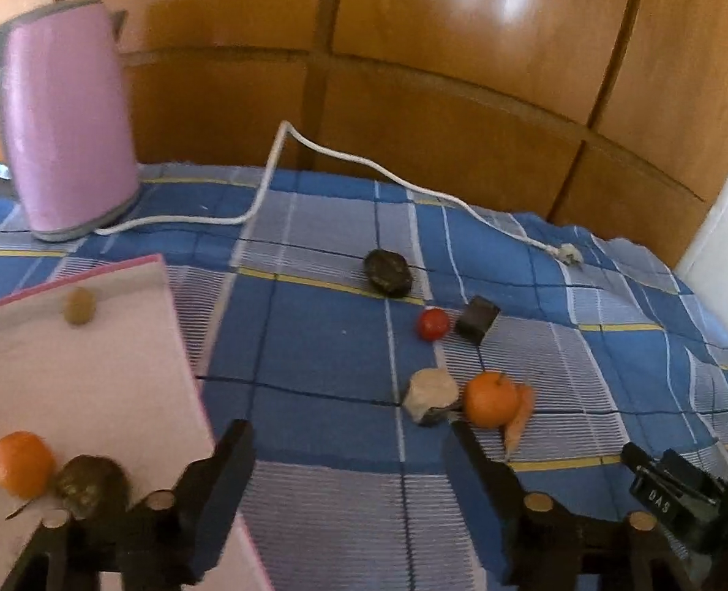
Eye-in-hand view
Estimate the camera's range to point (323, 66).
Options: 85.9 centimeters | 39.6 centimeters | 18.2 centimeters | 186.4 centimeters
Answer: 39.6 centimeters
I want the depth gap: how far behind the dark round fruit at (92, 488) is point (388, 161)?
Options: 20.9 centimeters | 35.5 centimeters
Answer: 35.5 centimeters
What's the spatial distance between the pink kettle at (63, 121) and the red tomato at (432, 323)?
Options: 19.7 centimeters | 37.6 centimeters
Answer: 37.6 centimeters
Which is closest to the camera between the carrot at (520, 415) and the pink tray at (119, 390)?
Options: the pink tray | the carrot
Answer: the pink tray
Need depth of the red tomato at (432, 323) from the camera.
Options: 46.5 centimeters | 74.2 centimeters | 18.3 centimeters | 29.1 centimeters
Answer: 29.1 centimeters
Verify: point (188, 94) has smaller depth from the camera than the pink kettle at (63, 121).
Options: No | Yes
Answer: No
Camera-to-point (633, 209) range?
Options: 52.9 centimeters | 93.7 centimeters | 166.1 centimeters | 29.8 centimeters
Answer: 52.9 centimeters
